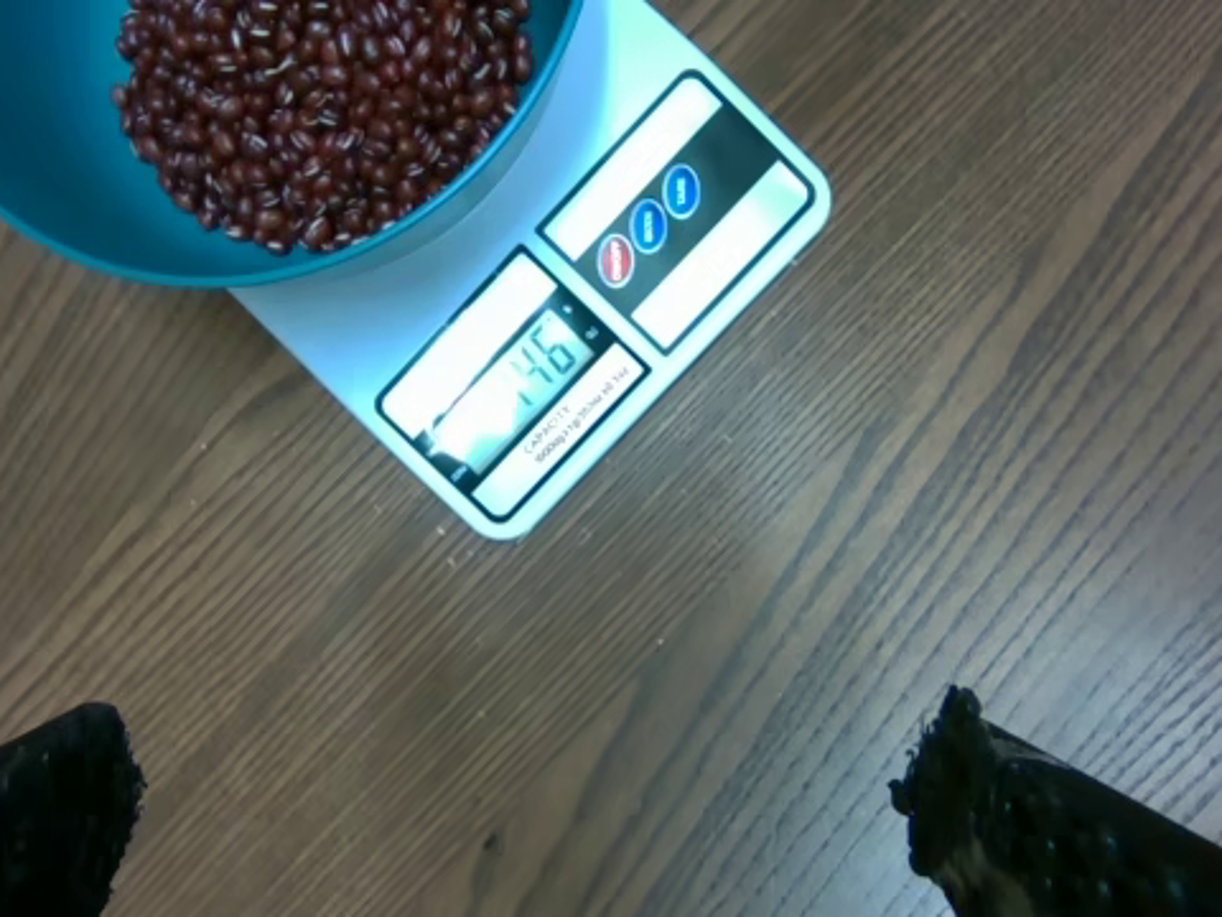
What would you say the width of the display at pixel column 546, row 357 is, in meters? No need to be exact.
Approximately 0.02 meters.
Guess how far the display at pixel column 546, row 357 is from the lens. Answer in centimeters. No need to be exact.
It's roughly 25 centimeters from the lens.
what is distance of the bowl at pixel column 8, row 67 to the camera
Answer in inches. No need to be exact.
8 inches.
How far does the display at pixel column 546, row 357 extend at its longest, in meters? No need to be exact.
Maybe 0.05 meters.
